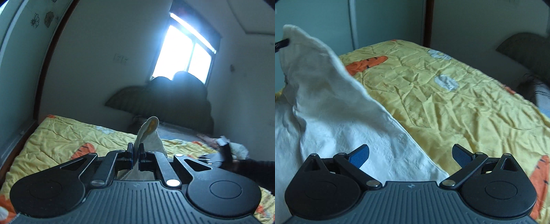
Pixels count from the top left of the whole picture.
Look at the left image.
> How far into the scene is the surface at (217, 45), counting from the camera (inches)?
67.4
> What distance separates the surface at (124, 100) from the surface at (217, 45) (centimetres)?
197.5
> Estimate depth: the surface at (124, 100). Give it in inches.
53.7
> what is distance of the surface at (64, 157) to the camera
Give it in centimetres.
30.6
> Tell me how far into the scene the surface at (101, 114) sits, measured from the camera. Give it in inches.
52.4
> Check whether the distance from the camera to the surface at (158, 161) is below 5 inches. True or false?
true
